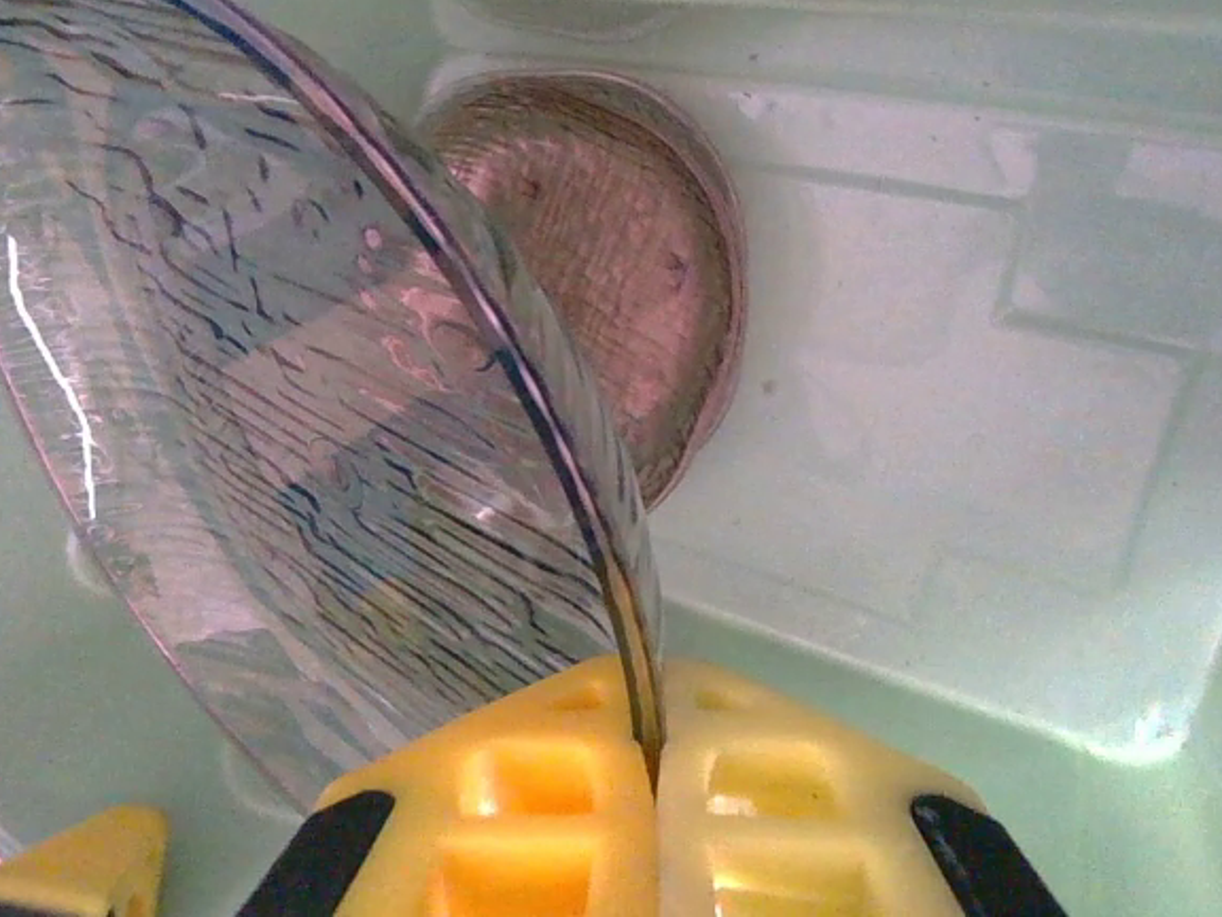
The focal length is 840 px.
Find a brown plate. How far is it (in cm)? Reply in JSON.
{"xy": [603, 257], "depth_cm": 27.0}
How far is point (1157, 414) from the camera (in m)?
0.246
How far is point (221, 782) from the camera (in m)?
0.247
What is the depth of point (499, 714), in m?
0.078
